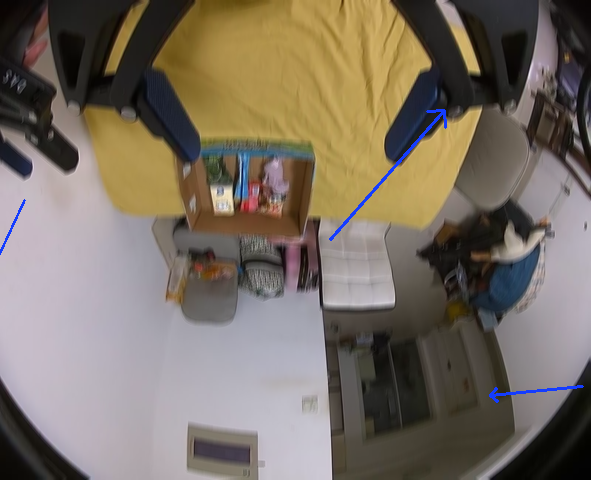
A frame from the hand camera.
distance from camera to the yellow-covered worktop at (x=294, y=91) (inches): 18.4
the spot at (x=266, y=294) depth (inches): 52.9
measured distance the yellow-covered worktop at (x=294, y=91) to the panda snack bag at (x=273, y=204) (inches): 12.3
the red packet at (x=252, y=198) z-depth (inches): 25.0
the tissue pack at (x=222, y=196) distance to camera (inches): 23.8
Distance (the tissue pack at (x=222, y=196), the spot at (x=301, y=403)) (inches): 43.5
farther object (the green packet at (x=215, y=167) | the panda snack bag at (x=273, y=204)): panda snack bag
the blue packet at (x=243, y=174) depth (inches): 22.8
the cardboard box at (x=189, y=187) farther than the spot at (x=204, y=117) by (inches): 3.1
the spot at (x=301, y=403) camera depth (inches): 38.1
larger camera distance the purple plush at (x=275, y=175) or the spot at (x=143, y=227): spot at (x=143, y=227)
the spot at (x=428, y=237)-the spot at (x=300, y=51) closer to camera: spot at (x=300, y=51)
